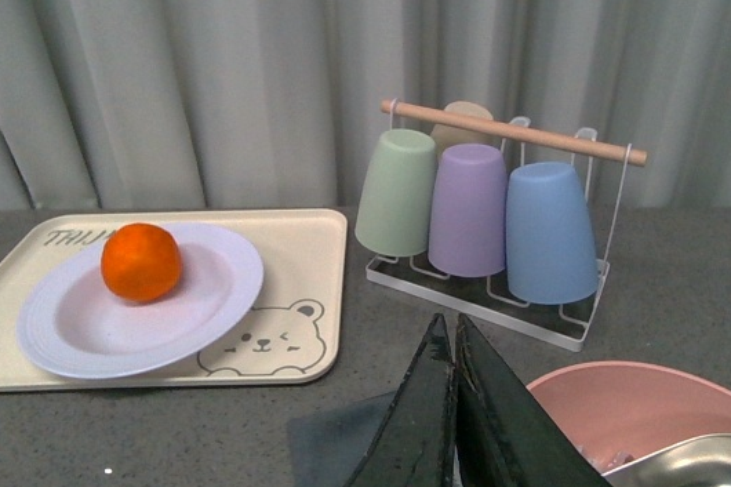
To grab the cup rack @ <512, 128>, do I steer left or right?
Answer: Right
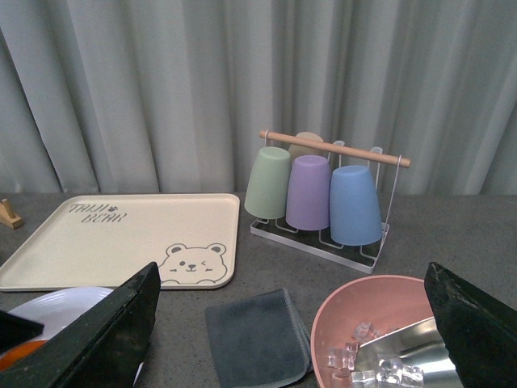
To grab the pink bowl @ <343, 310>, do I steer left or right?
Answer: Right
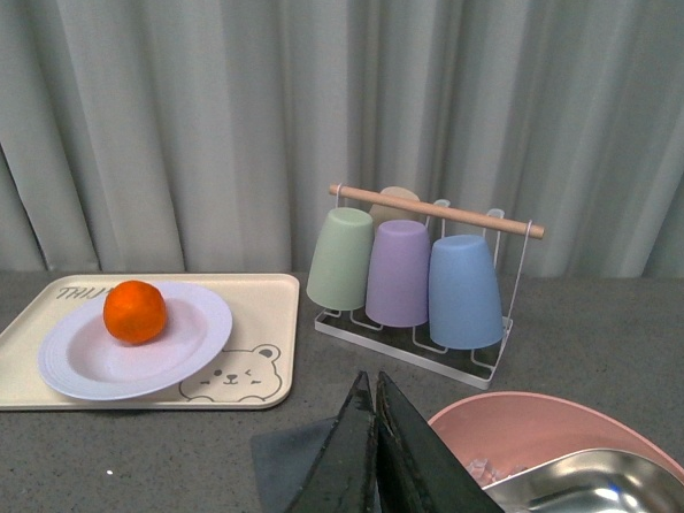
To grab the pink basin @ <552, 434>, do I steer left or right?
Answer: Right
